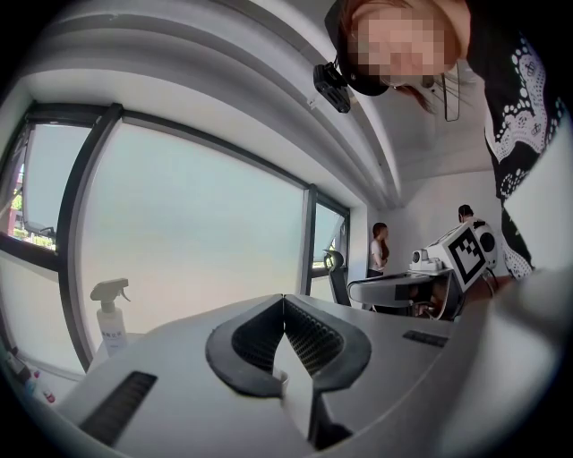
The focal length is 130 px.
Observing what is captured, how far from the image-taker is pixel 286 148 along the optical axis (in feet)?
2.531

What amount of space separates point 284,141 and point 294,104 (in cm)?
25.2

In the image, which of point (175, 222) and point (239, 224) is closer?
point (175, 222)

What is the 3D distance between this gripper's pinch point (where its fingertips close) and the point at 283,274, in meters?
1.033

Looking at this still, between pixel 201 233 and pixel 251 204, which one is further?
pixel 251 204

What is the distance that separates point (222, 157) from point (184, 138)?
0.266m

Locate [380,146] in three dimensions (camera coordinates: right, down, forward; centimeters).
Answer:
(83.1, -71.7, 92.0)

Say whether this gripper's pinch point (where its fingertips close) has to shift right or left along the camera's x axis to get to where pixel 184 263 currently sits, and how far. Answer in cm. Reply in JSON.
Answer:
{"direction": "left", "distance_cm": 56.0}

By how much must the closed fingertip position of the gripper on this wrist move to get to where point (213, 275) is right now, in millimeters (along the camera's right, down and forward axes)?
(-439, 228, 625)

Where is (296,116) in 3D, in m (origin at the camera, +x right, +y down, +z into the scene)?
(0.075, -0.723, 0.722)

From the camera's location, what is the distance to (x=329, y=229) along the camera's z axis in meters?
1.688

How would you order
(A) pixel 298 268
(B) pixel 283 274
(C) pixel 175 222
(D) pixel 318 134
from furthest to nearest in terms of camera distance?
1. (A) pixel 298 268
2. (B) pixel 283 274
3. (D) pixel 318 134
4. (C) pixel 175 222

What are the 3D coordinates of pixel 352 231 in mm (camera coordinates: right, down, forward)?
(886, 35, 1673)

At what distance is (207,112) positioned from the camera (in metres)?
0.489

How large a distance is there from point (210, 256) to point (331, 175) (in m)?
1.056

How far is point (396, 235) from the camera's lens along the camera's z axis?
1.910 metres

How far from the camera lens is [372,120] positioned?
0.646 metres

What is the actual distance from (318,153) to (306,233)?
2.237 feet

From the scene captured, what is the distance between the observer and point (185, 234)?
0.646 metres

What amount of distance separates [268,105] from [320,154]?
50.3 cm

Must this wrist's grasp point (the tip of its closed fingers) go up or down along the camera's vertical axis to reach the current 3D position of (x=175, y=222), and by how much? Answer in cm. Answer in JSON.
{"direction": "up", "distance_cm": 8.8}

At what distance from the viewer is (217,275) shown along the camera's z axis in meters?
0.748

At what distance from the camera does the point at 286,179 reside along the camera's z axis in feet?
3.546

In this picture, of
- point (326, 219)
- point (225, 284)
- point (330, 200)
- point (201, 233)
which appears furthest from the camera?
point (326, 219)

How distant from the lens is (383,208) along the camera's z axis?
6.837ft

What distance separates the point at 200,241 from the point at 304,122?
1.007 meters

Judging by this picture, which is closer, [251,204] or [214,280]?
[214,280]
